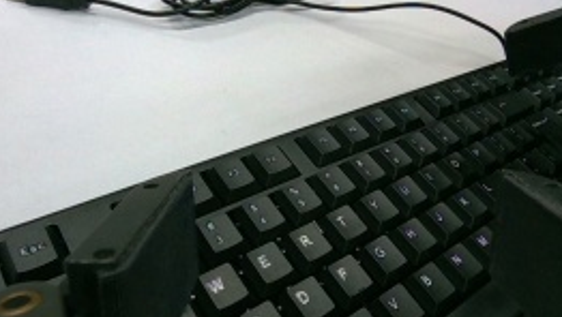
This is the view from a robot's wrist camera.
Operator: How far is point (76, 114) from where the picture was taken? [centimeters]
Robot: 22.8 centimeters
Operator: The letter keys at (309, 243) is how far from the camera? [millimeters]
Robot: 175 millimeters
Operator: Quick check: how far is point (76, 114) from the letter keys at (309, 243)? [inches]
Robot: 5.2 inches
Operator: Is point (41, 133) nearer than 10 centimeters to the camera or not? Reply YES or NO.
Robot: NO
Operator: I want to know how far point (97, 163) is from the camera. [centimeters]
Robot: 21.0 centimeters
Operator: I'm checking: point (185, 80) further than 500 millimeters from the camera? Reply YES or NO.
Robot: NO
